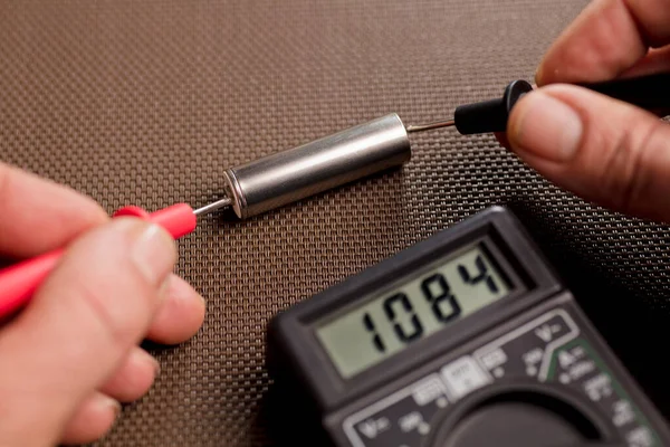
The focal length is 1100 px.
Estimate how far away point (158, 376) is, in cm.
27.8
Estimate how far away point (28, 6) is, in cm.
34.3
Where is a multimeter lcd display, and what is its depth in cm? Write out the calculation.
Position in the image: (412, 310)
Edge pixels: (327, 352), (495, 267)
Span in the image = √((495 - 327)² + (352 - 267)²) = 188 px
Physical span ≈ 4.4 cm
Distance = focal length × physical span / span in the image = 1100 × 4.4 / 188 = 25.7 cm
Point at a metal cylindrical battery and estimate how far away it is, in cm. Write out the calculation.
Position in the image: (316, 165)
Edge pixels: (229, 197), (408, 136)
Span in the image = √((408 - 229)² + (197 - 136)²) = 189 px
Physical span ≈ 5.1 cm
Distance = focal length × physical span / span in the image = 1100 × 5.1 / 189 = 29.7 cm
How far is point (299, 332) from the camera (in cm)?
25.1
